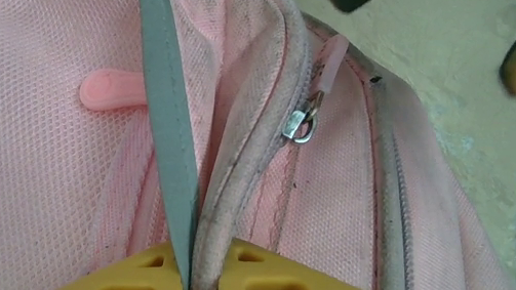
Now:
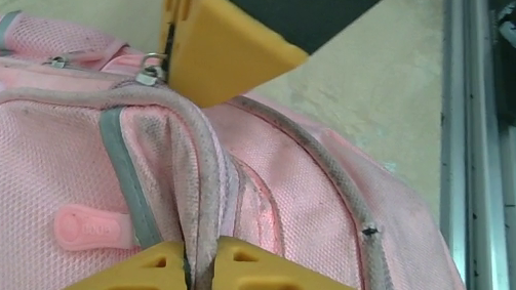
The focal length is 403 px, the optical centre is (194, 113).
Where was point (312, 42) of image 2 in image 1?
moved
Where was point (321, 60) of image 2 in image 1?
[393, 19]
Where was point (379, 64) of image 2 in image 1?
[456, 28]
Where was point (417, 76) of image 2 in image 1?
[498, 46]
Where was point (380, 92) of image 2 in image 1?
[457, 60]
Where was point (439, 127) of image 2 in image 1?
out of view
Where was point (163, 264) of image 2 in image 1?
on the gripper
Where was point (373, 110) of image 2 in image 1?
[450, 78]
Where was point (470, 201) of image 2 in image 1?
out of view
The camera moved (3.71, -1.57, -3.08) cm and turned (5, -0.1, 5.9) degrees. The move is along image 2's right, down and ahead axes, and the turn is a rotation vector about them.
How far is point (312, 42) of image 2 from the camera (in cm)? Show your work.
Match in image 1: it moved, so can't triangulate
Depth by eye ~ 10.3 cm
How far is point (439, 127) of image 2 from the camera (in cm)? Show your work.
Match in image 1: out of view, so can't triangulate
Depth by eye ~ 29.7 cm
